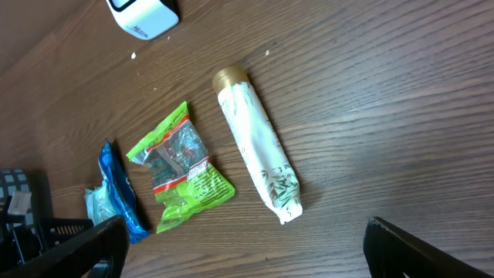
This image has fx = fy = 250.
Which of the blue packet at (120,192) or the white tube would a ball rolled straight from the camera at constant speed take longer to hit, if aimed at each in turn?
the blue packet
If you rotated the image a half turn, which side of the blue packet at (120,192) would the white tube be on, left or right?
left
Would light from a torch held at the white tube have to travel right or left across the picture to reach the blue packet at (120,192)?
left
